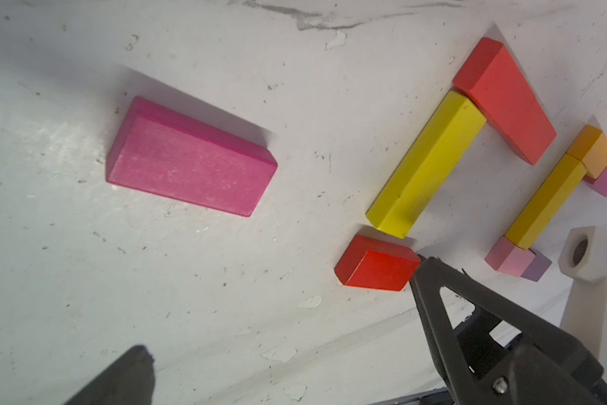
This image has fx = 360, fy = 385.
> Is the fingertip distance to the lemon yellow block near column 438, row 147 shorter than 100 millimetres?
no
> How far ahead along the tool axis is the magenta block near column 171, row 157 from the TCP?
59 millimetres
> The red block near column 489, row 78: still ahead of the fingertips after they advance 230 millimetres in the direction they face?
no
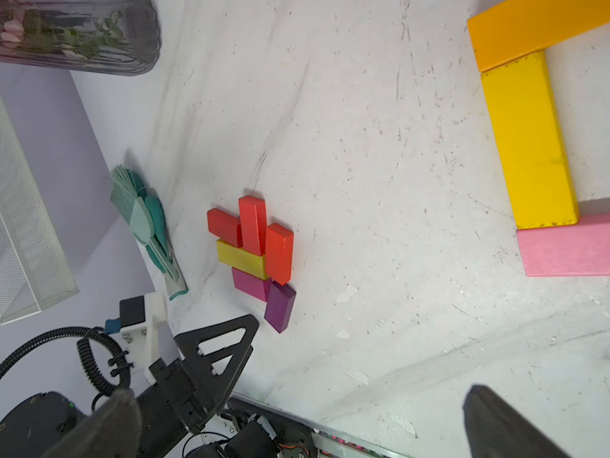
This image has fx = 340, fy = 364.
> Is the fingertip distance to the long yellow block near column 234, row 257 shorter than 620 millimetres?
yes
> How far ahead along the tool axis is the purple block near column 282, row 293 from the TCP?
247 millimetres
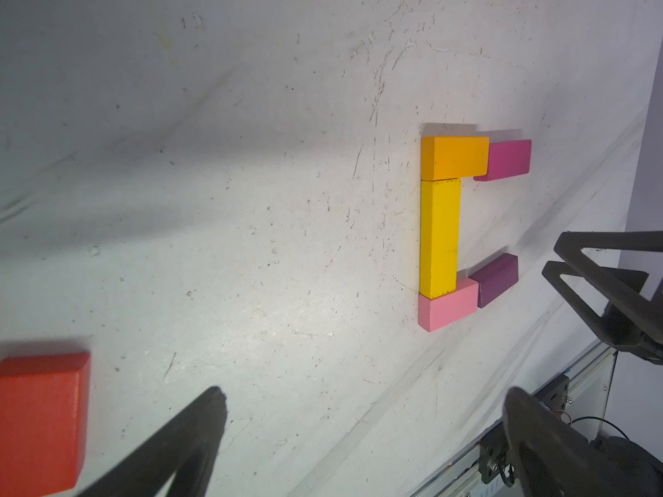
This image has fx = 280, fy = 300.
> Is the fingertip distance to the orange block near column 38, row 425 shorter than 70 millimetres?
no
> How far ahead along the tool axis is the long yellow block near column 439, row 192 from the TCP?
143 millimetres
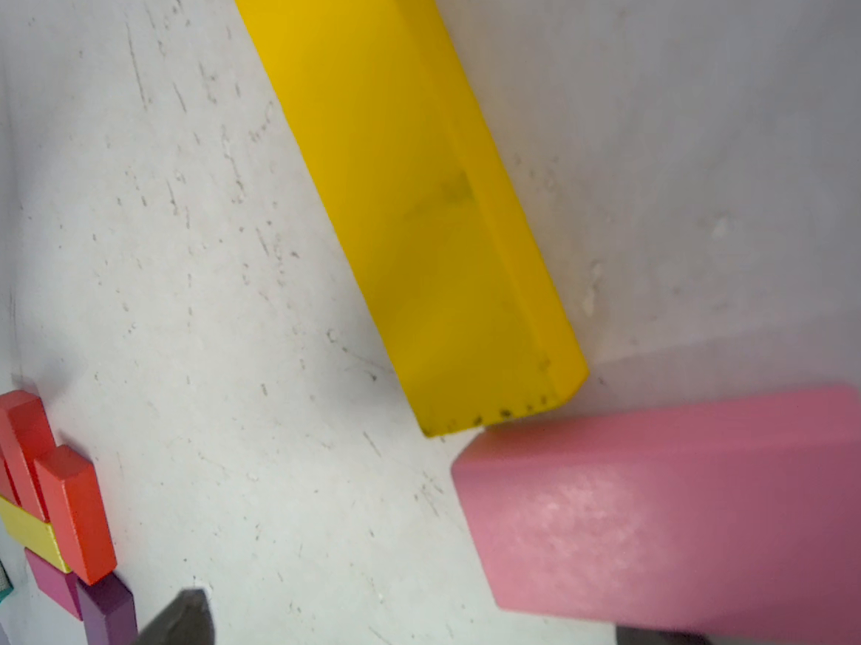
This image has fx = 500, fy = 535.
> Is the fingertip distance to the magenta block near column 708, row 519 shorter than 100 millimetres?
yes
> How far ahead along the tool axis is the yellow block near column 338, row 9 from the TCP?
30 millimetres
